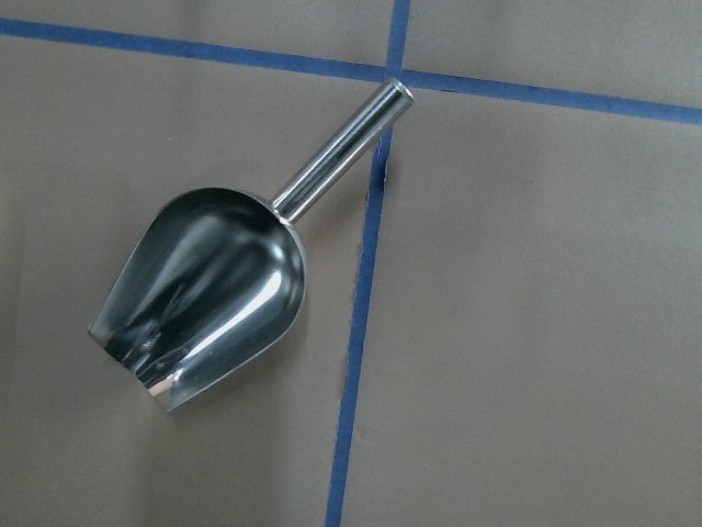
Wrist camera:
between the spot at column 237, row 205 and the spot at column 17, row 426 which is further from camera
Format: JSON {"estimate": "spot at column 17, row 426"}
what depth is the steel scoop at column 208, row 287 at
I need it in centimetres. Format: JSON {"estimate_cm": 29.5}
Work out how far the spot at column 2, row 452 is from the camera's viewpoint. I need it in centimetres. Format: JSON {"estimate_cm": 33.2}
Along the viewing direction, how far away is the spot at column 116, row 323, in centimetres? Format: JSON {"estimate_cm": 30.1}
